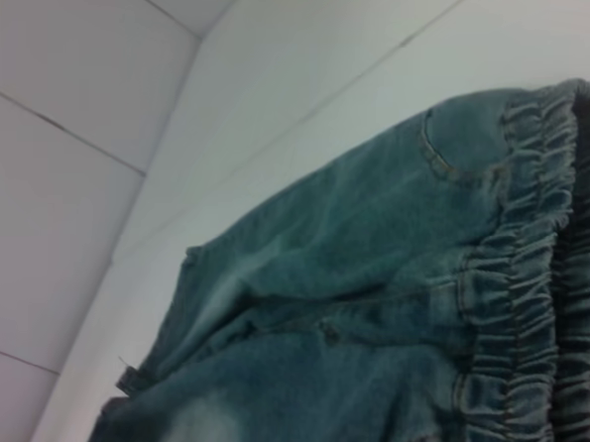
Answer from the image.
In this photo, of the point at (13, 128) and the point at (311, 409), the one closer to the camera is the point at (311, 409).
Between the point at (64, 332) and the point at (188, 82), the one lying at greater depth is the point at (188, 82).
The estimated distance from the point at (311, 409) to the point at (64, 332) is 0.74 m.
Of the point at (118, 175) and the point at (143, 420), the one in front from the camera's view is the point at (143, 420).
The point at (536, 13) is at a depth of 0.38 m.
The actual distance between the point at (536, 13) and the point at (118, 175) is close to 0.87 m.
